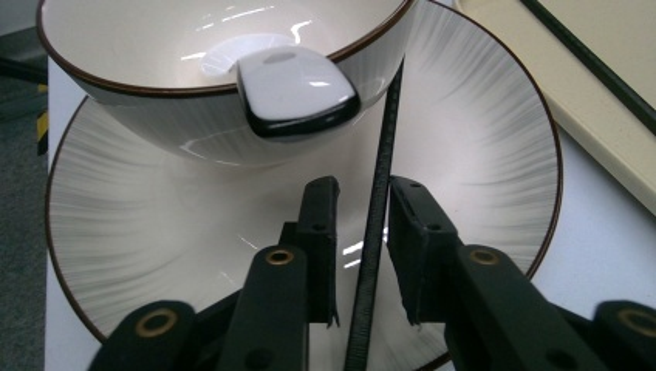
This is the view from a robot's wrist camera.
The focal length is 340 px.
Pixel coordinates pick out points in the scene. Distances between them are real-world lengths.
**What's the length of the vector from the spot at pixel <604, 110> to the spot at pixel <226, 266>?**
The real-world distance between the spot at pixel <604, 110> and the spot at pixel <226, 266> is approximately 17.8 centimetres.

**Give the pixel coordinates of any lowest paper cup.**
I can't see the lowest paper cup here.

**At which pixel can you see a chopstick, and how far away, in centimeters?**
<379, 201>, 8.6 centimetres

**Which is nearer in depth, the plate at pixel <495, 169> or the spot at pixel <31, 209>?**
Of the plate at pixel <495, 169> and the spot at pixel <31, 209>, the one in front from the camera's view is the plate at pixel <495, 169>.

